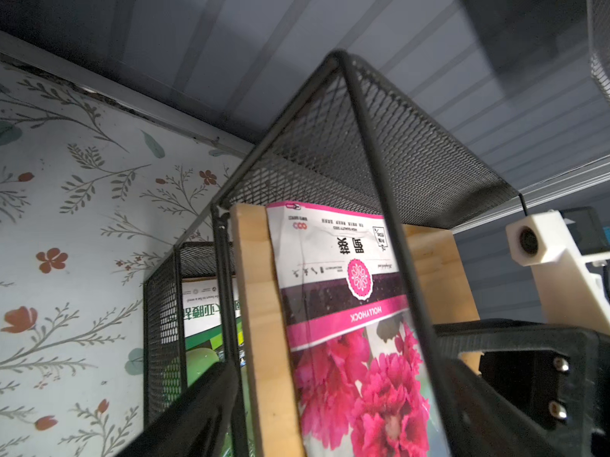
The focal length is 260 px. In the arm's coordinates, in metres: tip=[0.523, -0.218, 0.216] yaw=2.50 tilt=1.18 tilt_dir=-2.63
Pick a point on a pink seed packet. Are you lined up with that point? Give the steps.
Pink seed packet: at (366, 406)
Spot straight below the gripper: (285, 375)
Gap right in the image: about 0.049 m
Gap up in the image: about -0.012 m
Image right, in the arm's axes = (cos(yaw), sin(yaw)) = (cos(2.50), sin(2.50)) = (-0.801, 0.598)
Image up, in the arm's axes = (-sin(yaw), cos(yaw)) = (-0.598, -0.801)
Move = gap right * image right + gap up * image up = 0.049 * (-0.801, 0.598) + (-0.012) * (-0.598, -0.801) = (-0.032, 0.039) m
Target = tip + move = (0.523, -0.218) + (-0.032, 0.039) = (0.491, -0.179) m
Length of the move = sqrt((-0.032)^2 + 0.039^2) = 0.050 m
Lined up (within 0.02 m)? 0.050 >= 0.02, so no
